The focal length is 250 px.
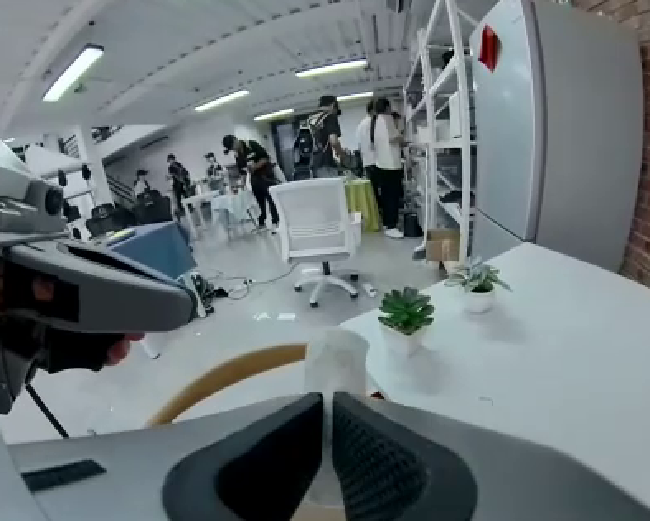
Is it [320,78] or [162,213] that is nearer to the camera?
[162,213]

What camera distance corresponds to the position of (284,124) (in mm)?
4638

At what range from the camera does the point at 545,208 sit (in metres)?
0.670

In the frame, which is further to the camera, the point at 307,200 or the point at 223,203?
the point at 223,203

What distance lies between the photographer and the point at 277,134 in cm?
468.5

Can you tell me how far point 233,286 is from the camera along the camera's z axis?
228.1cm

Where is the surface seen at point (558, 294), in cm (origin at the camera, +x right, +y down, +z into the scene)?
(44.2, 6.0, 36.4)

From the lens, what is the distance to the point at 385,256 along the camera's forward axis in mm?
2401

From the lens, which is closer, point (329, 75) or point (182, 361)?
point (182, 361)

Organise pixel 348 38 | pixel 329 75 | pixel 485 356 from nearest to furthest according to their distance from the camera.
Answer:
pixel 485 356
pixel 348 38
pixel 329 75

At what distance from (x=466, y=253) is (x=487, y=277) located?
114.2cm

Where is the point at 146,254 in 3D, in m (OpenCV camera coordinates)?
(-1.118, -0.044, 1.369)

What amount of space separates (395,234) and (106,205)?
11.701ft

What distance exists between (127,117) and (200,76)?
1738 mm

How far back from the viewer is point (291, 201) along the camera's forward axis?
148.4 centimetres

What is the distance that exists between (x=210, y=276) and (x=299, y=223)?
1.528 m

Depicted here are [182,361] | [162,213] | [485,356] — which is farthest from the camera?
[162,213]

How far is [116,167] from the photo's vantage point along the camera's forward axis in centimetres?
457.3

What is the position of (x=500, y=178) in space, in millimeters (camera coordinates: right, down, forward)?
(710, -338, 863)

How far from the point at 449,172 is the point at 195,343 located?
259.1 centimetres

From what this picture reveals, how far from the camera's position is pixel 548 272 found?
0.435 m

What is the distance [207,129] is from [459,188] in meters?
4.932

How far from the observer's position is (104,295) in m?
0.097
